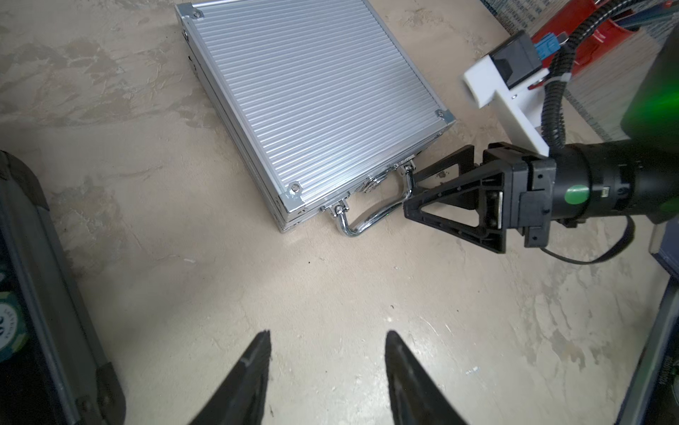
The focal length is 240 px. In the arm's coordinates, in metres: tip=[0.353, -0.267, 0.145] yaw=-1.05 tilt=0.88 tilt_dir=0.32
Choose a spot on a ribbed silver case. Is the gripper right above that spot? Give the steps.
Ribbed silver case: pixel (326, 103)
Going straight down, the gripper lands at: (296, 324)
Gap right in the image ≈ 0.010 m
Gap up in the image ≈ 0.173 m
Image right, in the arm's axes = (cos(yaw), sin(yaw)) = (cos(-1.05), sin(-1.05)) = (0.498, -0.867)
Image up, in the arm's axes = (-sin(yaw), cos(yaw)) = (0.867, 0.498)
Move = gap right · image right + gap up · image up = 0.010 · (0.498, -0.867) + 0.173 · (0.867, 0.498) = (0.155, 0.077) m
Goal = tip + move = (0.353, -0.267) + (0.155, 0.077) = (0.508, -0.190) m
Length of the move = √(0.155² + 0.077²) = 0.173 m
Lined up (within 0.02 m)? 0.173 ≥ 0.02, so no
